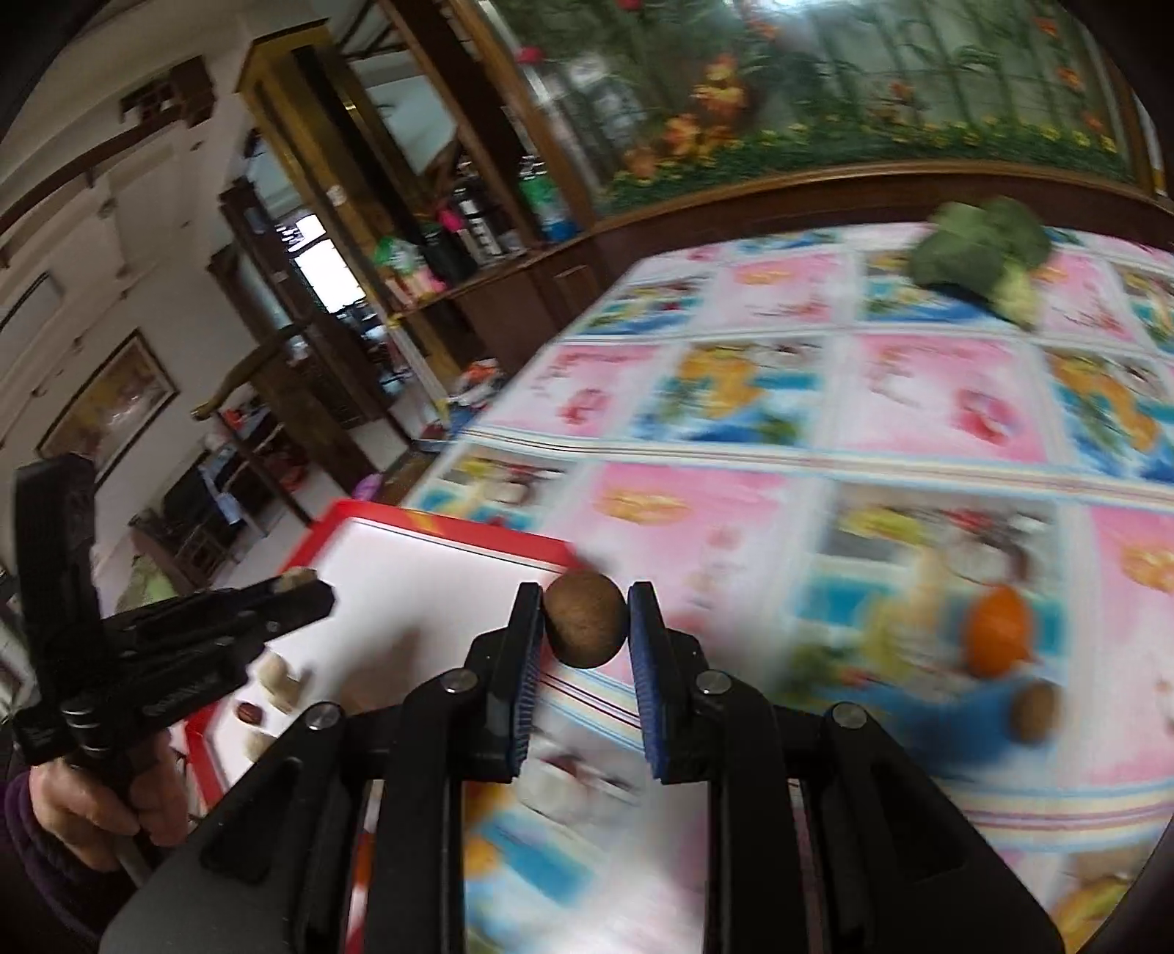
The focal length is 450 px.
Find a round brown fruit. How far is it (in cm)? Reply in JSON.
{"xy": [585, 618], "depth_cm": 10.9}
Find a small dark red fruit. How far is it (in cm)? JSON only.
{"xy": [250, 714], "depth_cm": 22.2}
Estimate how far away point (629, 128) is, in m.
1.01
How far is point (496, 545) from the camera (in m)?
0.25
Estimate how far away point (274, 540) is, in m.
2.75
